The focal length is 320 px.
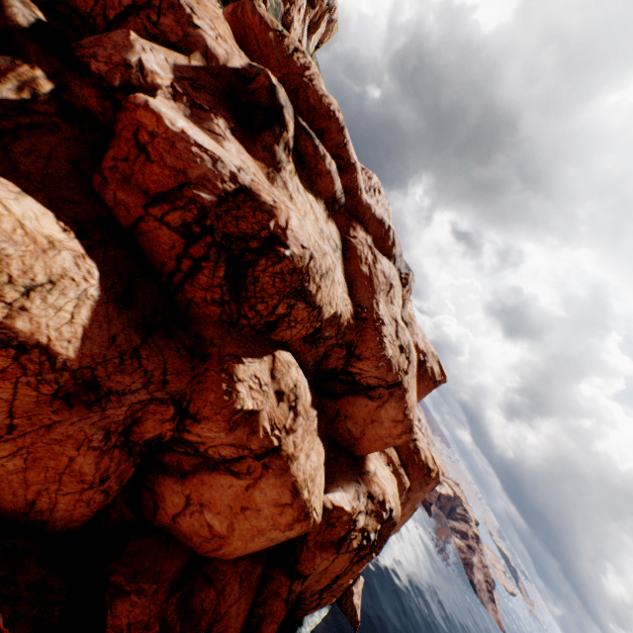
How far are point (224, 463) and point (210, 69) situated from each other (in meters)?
28.7

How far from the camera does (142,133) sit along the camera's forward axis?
17.3 m

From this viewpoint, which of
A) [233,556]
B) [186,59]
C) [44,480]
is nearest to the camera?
[44,480]

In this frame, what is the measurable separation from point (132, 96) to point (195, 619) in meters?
32.6

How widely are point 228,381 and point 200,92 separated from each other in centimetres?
2038

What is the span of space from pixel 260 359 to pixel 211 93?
783 inches

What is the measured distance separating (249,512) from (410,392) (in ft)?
66.7

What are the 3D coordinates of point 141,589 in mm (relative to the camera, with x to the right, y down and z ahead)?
(-10850, 16998, 19672)

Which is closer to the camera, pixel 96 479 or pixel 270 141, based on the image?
pixel 96 479

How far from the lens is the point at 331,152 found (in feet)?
103

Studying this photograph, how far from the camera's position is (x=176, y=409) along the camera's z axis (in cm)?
1917

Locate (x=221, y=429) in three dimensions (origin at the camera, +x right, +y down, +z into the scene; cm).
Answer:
(-592, 703, 1964)

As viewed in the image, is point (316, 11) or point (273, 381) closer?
point (273, 381)

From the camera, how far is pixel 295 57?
102 feet

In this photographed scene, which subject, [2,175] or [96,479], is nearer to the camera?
[2,175]

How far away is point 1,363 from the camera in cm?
1230

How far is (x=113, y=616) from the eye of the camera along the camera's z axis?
18766mm

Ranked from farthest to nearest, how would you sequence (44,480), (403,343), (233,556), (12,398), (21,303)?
(403,343), (233,556), (44,480), (12,398), (21,303)

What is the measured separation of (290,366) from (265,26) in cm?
3177

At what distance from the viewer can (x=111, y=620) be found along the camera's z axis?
18.7 m

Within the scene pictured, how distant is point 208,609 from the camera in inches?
864

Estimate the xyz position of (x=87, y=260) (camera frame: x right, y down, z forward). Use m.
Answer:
(-10.38, -2.53, 14.35)

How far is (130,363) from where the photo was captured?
16719 mm
